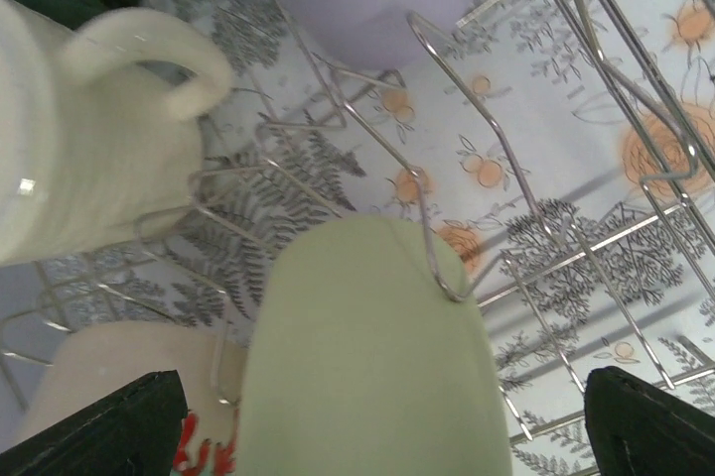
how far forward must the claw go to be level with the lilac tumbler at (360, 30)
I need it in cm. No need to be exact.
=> The lilac tumbler at (360, 30): 9 cm.
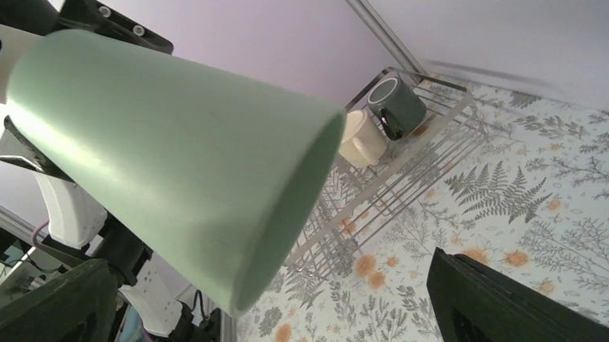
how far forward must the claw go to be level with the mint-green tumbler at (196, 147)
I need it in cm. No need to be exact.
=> The mint-green tumbler at (196, 147): 2 cm.
